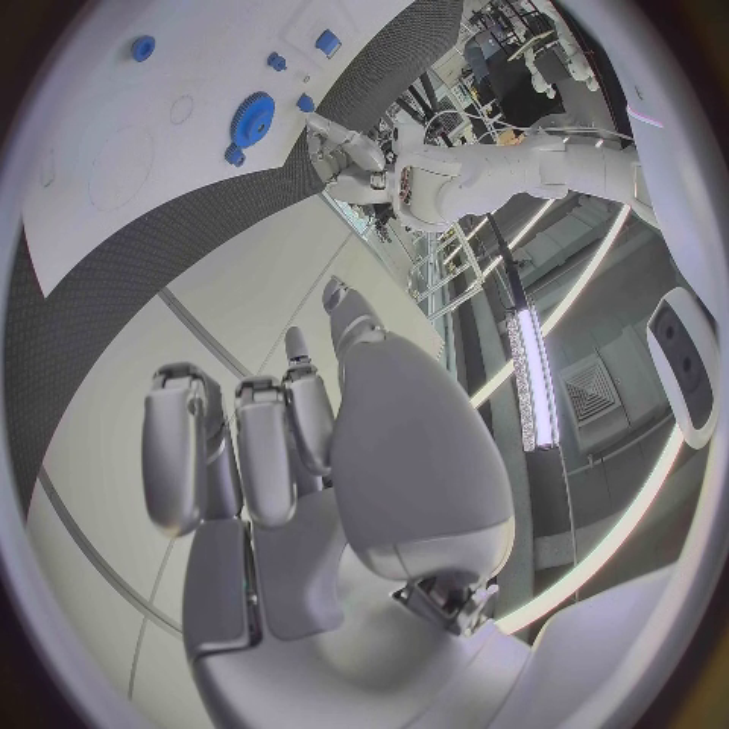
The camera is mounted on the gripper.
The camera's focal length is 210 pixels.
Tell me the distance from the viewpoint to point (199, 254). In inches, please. 10.3in
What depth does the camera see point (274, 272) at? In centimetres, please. 97.2cm
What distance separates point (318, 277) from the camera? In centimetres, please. 118.8cm
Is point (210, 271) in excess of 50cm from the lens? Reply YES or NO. YES
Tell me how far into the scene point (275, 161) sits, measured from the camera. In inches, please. 10.4in
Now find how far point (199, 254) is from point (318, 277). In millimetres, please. 966mm
